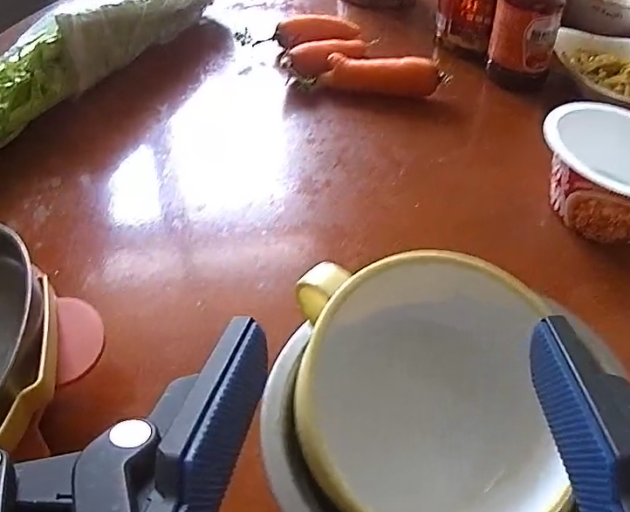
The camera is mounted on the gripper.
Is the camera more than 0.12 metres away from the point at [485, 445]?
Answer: yep
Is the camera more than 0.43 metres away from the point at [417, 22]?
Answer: yep
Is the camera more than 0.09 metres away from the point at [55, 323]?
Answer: yep
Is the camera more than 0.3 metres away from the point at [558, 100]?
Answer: yep
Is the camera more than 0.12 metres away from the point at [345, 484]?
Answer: yep
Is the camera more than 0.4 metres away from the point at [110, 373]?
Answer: nope
